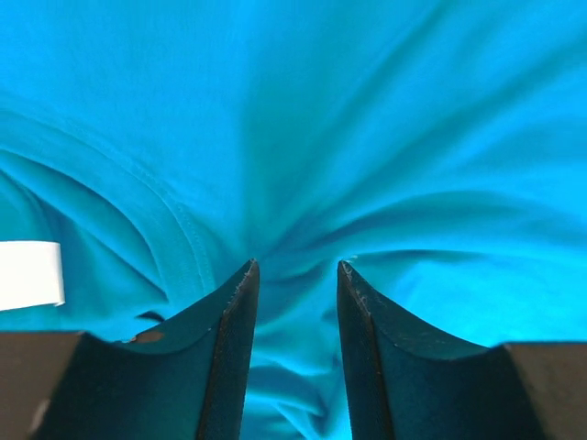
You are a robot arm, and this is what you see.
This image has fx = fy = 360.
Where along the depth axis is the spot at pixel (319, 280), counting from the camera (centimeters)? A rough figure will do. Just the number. 17
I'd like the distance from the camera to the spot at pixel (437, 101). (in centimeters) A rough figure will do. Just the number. 14
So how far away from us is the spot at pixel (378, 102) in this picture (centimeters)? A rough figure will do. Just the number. 14
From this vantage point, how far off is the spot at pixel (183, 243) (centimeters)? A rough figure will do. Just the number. 16
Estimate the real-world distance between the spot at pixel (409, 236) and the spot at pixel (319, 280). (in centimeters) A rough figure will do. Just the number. 5
